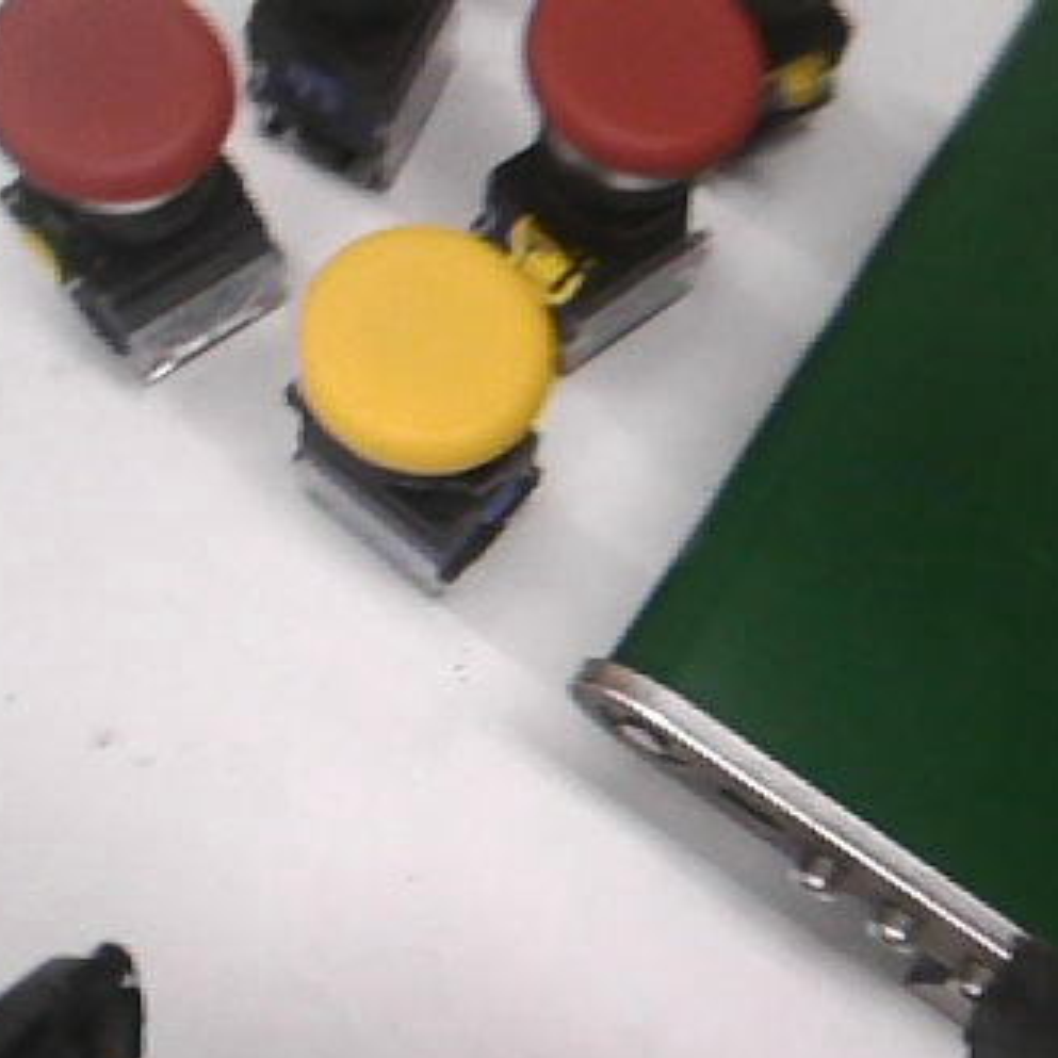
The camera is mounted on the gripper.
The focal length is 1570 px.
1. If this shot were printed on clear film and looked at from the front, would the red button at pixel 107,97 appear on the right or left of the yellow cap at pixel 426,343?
left
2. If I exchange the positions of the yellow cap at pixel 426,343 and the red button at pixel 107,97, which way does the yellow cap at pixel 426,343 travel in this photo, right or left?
left
